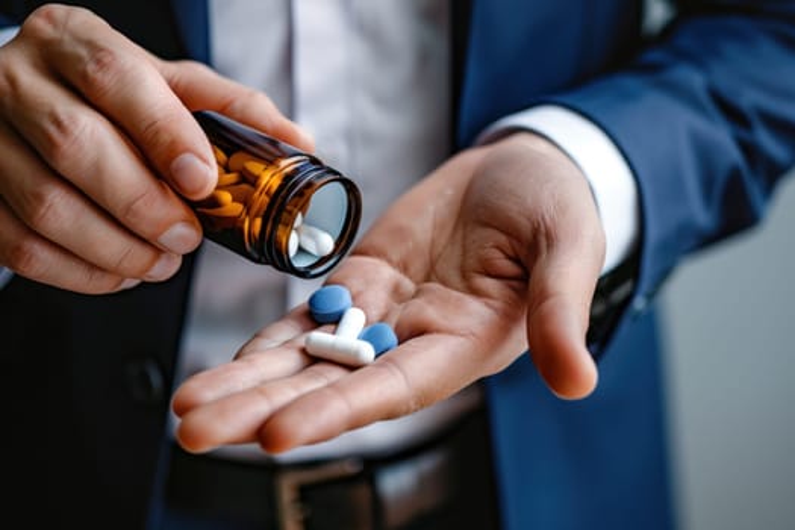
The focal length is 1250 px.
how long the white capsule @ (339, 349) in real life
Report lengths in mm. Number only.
22
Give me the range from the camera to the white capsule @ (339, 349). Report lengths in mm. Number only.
386
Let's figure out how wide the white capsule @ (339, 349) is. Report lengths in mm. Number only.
8
